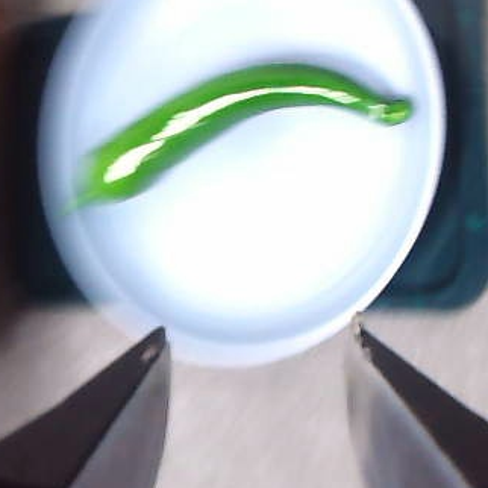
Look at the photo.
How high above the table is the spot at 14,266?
0.0 in
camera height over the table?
11.6 in
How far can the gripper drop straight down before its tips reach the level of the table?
7.2 in
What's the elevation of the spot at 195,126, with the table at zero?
1.2 in
